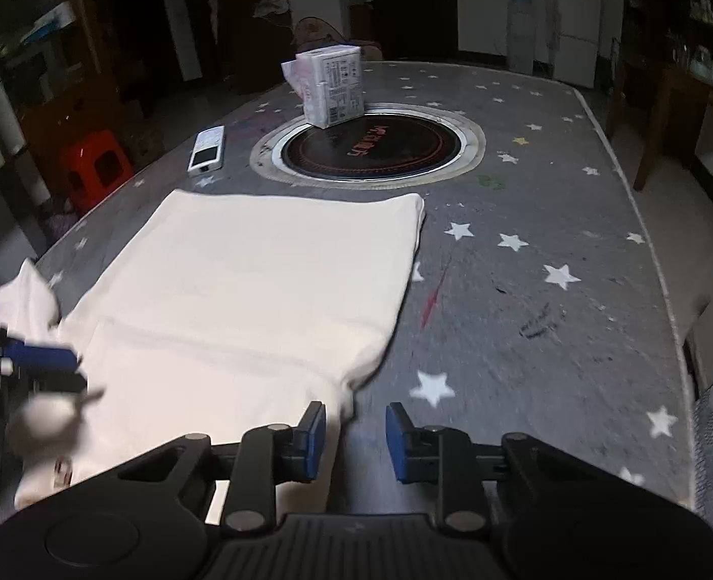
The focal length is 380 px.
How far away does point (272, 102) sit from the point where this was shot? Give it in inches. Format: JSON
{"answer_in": 27.1}
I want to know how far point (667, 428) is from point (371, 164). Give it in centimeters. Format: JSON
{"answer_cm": 39.5}
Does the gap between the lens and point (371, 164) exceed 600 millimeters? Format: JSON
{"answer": false}
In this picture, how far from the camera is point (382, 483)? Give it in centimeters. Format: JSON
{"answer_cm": 17.4}
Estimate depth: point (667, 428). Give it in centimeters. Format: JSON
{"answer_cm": 16.7}
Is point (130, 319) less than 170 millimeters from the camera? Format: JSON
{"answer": false}
